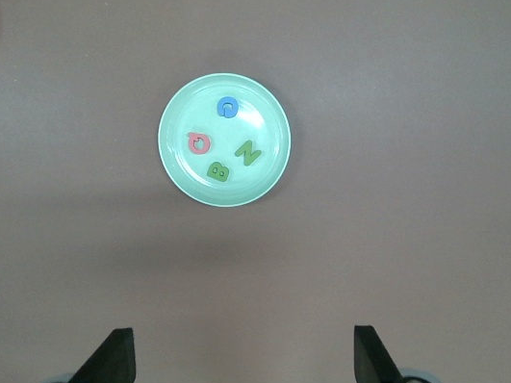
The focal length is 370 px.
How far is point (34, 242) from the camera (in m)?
0.612
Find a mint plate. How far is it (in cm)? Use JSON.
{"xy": [269, 124], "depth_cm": 57.0}
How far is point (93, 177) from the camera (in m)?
0.593
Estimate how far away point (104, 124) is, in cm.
58.0
